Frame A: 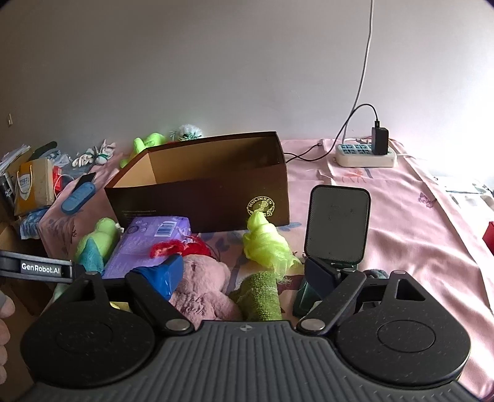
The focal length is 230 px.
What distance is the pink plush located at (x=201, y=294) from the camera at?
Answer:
9.2 inches
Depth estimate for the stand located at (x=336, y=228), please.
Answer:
9.5 inches
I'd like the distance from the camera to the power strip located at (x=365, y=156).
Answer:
20.9 inches
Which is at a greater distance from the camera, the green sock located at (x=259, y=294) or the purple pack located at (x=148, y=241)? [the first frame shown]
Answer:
the purple pack
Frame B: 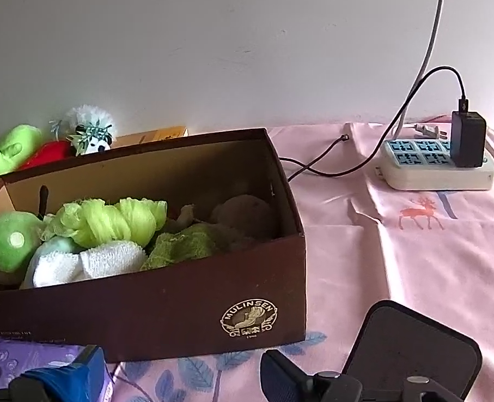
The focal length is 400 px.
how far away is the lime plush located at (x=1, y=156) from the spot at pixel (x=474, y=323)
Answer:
28.3 inches
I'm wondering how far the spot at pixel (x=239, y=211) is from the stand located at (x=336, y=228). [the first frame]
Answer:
6.7 inches
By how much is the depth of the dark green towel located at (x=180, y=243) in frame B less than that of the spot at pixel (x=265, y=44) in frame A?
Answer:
11.1 inches
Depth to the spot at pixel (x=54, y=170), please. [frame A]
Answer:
27.8 inches
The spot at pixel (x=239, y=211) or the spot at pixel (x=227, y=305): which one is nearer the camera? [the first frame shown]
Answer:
the spot at pixel (x=227, y=305)
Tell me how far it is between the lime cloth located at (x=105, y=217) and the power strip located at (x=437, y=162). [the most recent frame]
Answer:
16.6 inches
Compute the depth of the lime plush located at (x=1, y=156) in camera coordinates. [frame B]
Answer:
23.9 inches
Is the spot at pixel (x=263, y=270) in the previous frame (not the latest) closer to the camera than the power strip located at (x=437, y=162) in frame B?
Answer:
yes
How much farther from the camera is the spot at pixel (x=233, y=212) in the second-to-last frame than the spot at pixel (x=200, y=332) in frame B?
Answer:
2.7 inches
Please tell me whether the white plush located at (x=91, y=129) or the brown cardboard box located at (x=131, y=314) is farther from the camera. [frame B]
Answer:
the white plush
